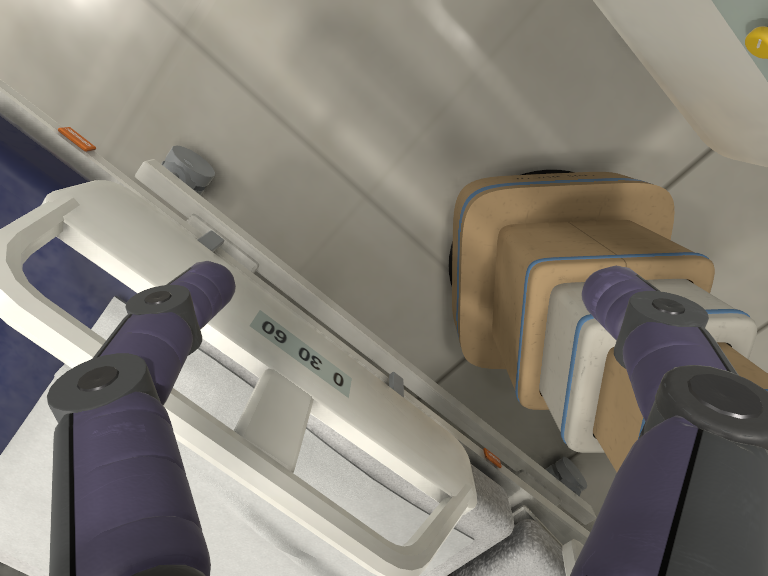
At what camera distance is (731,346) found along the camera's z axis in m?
0.686

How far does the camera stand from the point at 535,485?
1332 mm

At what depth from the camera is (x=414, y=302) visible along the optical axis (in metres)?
1.330

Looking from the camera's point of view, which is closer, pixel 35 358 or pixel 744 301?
pixel 35 358

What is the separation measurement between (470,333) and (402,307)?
0.270 m

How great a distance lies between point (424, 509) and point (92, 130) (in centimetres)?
126.4

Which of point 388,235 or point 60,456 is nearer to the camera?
point 60,456

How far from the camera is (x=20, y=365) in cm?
70.5

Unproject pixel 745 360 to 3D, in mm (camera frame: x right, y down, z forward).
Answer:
(507, 102, 592)

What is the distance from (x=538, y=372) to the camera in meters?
0.850

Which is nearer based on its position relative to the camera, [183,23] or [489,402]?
[183,23]

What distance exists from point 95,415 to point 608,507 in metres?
0.088

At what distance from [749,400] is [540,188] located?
0.990m

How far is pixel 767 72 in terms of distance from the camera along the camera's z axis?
1.421 ft

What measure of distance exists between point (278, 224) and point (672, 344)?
1222 mm

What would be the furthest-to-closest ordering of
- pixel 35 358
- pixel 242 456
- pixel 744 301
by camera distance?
pixel 744 301 > pixel 35 358 > pixel 242 456

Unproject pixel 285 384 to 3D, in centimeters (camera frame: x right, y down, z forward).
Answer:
(-12.9, 12.6, 55.4)

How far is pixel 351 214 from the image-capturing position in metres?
1.222

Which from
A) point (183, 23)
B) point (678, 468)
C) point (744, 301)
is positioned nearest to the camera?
point (678, 468)

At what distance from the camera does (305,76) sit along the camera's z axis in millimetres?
1081

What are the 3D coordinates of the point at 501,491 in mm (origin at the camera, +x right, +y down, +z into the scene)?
(249, 432, 896)

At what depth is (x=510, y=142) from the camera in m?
1.133

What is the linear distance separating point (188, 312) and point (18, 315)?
374mm
